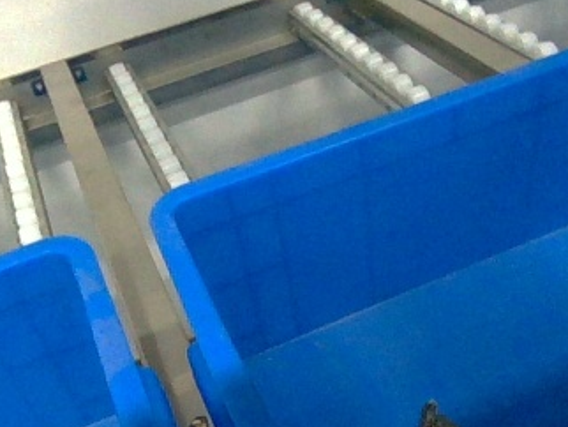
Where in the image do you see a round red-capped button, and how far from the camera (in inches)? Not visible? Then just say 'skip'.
skip
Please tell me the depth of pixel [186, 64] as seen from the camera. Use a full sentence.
The distance between the camera and pixel [186, 64] comes out to 41.4 inches.
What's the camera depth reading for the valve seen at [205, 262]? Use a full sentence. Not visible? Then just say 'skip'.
skip
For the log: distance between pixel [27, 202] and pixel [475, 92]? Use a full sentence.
The vector from pixel [27, 202] to pixel [475, 92] has a length of 20.1 inches.
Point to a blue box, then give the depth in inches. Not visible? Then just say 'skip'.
[418, 233], 20.7 inches
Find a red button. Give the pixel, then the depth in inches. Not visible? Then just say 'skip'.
skip
